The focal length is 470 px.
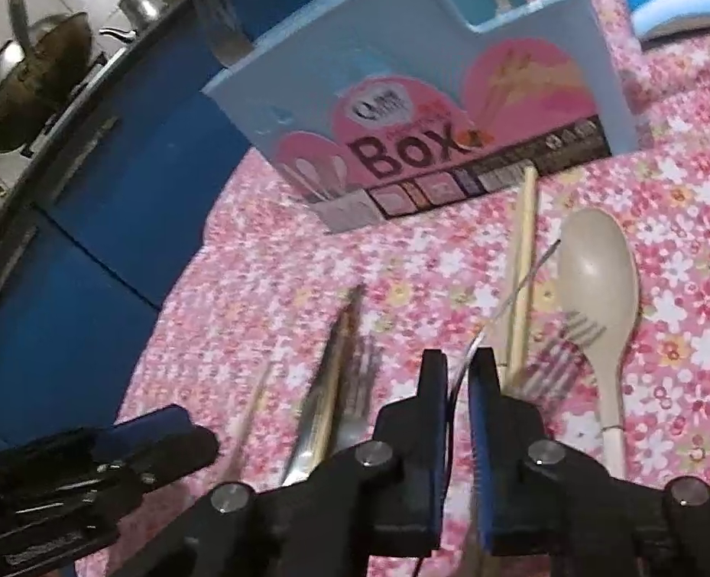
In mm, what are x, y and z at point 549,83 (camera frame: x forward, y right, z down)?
(157, 73, -79)

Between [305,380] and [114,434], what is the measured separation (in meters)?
0.106

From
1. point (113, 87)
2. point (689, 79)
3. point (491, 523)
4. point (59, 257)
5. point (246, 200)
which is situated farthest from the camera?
point (59, 257)

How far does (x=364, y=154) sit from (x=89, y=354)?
0.638 m

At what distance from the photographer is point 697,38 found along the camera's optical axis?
0.168 meters

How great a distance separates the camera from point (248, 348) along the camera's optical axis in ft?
0.865

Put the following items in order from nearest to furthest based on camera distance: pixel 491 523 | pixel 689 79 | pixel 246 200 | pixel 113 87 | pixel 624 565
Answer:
pixel 624 565 < pixel 491 523 < pixel 689 79 < pixel 246 200 < pixel 113 87

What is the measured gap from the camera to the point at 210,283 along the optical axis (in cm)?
35.3

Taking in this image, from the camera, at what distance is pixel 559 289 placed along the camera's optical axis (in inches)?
5.89

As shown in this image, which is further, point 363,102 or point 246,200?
point 246,200

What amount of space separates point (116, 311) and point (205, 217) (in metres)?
0.202

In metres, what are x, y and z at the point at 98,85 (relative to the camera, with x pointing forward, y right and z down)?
(0.523, -0.361, -0.253)

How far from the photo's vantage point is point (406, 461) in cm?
8.5

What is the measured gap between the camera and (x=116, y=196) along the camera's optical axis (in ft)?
1.983

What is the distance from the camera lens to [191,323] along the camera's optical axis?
0.337 m

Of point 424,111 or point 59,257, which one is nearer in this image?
point 424,111

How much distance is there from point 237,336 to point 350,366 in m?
0.106

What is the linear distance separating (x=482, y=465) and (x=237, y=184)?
40.4 cm

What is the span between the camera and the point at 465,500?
13.3 centimetres

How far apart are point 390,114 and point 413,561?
171mm

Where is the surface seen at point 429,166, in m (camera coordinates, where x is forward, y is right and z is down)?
(0.207, 0.033, -0.055)

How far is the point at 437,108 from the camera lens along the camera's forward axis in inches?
7.07

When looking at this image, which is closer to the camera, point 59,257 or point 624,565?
point 624,565
